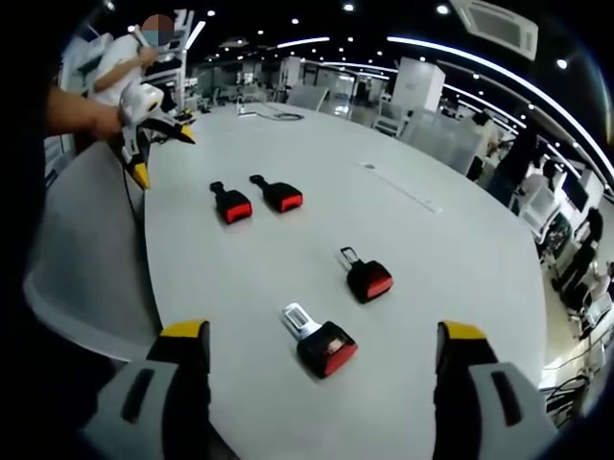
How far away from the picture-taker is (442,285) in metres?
0.282

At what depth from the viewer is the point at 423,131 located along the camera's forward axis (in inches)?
35.73

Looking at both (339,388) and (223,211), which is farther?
(223,211)

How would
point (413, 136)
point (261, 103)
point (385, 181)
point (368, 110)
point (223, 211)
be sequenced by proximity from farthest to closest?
point (368, 110) → point (261, 103) → point (413, 136) → point (385, 181) → point (223, 211)

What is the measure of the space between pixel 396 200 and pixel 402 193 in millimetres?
62

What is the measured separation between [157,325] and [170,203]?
0.261 meters

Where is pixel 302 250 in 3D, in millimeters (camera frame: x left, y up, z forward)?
(16, -24, 301)

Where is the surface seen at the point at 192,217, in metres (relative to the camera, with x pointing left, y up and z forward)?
(0.220, 0.032, 0.322)

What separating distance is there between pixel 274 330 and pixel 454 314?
264 millimetres

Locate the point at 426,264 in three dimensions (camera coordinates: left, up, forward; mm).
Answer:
(-197, -53, 311)

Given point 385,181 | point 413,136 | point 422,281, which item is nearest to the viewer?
point 422,281

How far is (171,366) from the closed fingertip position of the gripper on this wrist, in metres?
0.095

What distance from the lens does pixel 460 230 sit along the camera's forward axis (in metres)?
0.416

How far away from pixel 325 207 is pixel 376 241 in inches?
4.74

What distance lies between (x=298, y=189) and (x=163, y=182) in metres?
0.352

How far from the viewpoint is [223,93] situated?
3.724 meters

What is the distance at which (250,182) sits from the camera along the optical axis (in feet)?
1.409

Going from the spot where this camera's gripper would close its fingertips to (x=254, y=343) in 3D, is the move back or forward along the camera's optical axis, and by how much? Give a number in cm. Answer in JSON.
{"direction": "forward", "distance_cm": 6.4}

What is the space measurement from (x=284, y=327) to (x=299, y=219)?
0.193 metres

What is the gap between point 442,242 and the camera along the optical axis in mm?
366

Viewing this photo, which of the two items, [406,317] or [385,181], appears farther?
[385,181]

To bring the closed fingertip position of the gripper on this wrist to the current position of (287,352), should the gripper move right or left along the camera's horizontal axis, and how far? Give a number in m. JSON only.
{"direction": "left", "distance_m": 0.032}

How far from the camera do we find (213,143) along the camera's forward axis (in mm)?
624

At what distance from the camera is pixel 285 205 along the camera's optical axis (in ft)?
1.145

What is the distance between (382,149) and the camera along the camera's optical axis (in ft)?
2.626

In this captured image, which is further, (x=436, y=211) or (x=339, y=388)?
(x=436, y=211)

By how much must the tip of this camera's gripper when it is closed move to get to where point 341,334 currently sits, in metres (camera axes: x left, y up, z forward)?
(-0.024, -0.039, 0.059)
